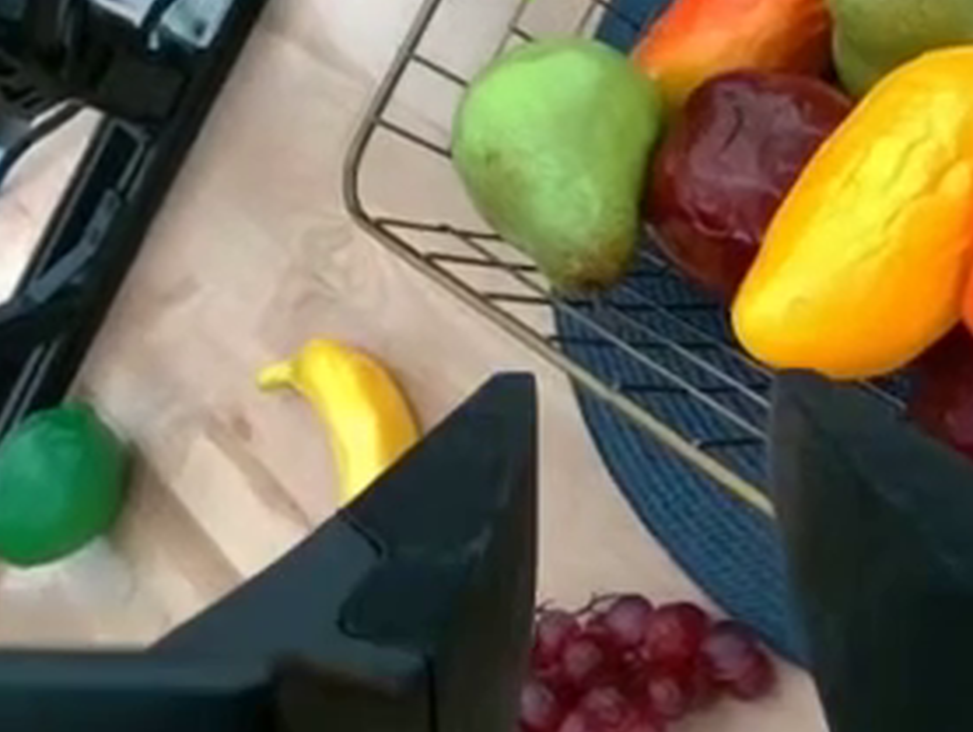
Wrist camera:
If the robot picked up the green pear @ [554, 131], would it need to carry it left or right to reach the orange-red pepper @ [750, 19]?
right

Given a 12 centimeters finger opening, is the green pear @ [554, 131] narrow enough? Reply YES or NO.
YES.

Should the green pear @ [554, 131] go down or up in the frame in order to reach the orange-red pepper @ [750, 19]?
up

